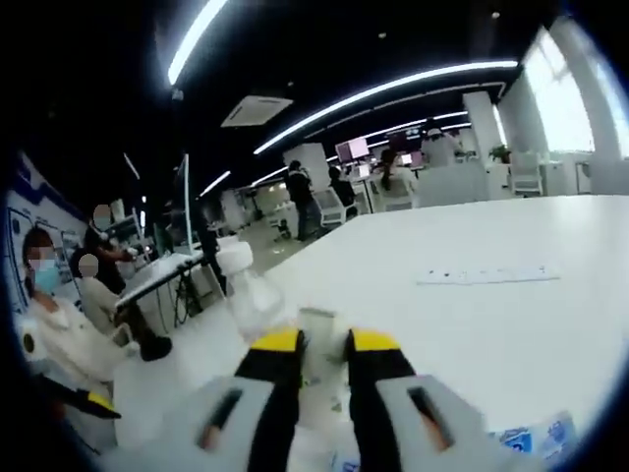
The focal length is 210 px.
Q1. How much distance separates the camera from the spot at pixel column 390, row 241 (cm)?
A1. 59.0 cm

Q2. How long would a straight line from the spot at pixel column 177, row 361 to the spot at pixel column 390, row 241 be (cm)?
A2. 62.1 cm

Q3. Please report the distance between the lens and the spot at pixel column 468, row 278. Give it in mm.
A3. 292 mm

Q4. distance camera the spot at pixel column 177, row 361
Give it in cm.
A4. 26.8 cm

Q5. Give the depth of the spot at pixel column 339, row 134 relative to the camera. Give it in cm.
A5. 516.2 cm

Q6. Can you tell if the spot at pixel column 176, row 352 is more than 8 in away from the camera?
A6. yes

